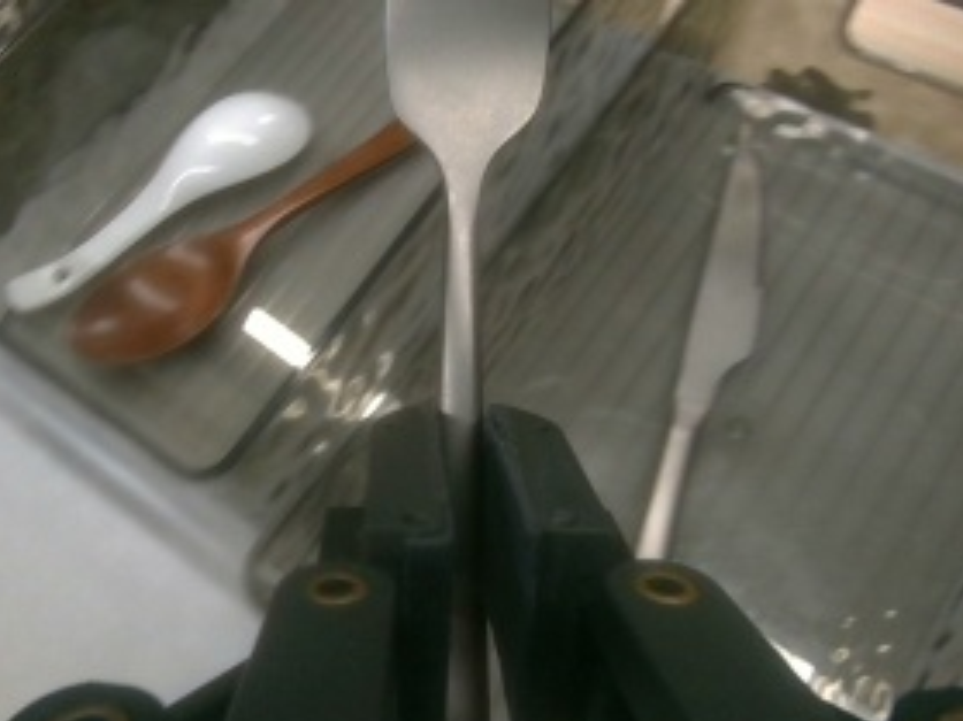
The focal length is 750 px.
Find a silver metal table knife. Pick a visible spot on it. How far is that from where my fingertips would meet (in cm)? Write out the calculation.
Where the fingertips would meet: at (452, 458), depth: about 11.2 cm
Silver metal table knife: at (730, 291), depth: about 25.9 cm
Forward = object depth - fingertip depth = 25.9 - 11.2 = 14.7 cm
Right of the fingertips: about 10.8 cm
Down from the fingertips: about -4.9 cm
Distance = sqrt(forward^2 + right^2 + down^2) = sqrt(14.7^2 + 10.8^2 + (-4.9)^2) = 18.9 cm
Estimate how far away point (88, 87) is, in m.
0.331
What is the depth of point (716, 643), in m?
0.060
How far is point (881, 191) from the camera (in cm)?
26.7
